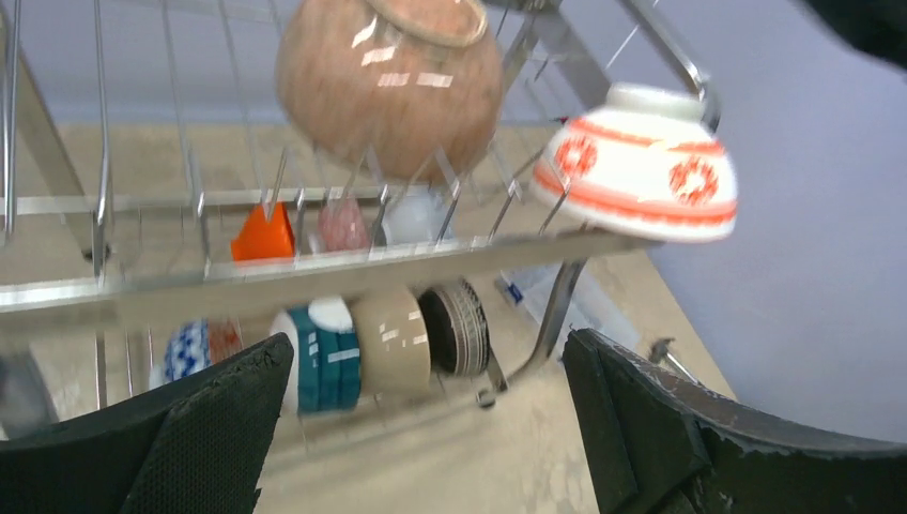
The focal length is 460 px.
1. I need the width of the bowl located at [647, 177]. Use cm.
6cm
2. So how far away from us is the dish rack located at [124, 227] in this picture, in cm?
50cm
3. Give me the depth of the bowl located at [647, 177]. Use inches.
8in
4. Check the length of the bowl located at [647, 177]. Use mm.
96mm
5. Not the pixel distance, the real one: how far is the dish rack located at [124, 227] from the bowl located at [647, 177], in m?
0.54m
